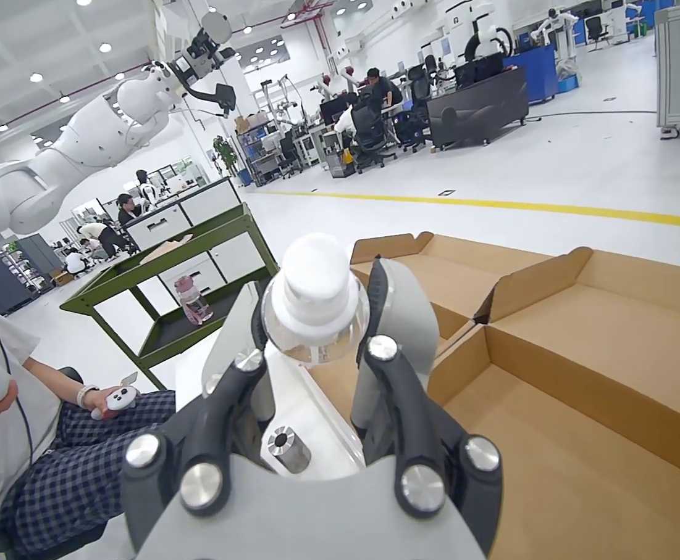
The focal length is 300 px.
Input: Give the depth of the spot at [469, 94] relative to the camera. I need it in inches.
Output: Approx. 125.1 in
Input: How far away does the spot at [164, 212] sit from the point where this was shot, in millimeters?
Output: Approx. 1692 mm
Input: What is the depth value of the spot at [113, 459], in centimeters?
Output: Approx. 53.5 cm
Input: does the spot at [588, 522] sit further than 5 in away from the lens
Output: Yes
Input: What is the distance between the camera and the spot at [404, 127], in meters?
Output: Approx. 4.572 m
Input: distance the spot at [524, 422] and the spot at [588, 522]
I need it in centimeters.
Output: Approx. 10.1 cm
